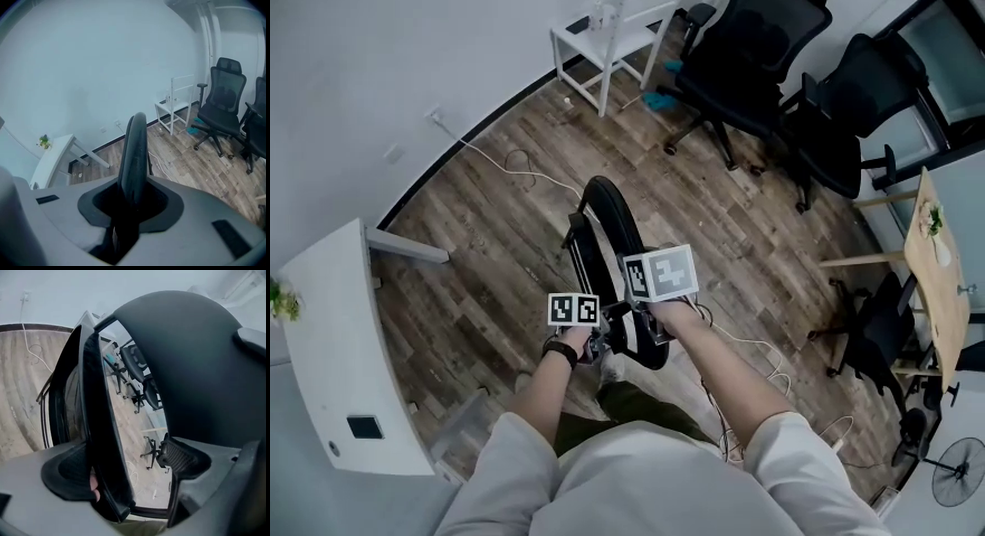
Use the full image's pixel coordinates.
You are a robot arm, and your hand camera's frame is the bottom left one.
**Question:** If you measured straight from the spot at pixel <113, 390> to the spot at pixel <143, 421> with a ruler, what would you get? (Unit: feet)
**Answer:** 3.3 ft

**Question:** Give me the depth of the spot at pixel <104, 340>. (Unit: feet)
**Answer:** 4.9 ft

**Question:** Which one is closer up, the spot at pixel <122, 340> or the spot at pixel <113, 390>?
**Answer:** The spot at pixel <113, 390>

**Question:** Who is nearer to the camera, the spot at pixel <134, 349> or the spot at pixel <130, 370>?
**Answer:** The spot at pixel <130, 370>

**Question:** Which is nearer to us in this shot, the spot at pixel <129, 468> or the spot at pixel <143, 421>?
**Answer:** The spot at pixel <129, 468>

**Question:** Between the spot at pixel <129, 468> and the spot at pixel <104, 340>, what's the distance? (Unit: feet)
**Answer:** 8.1 ft

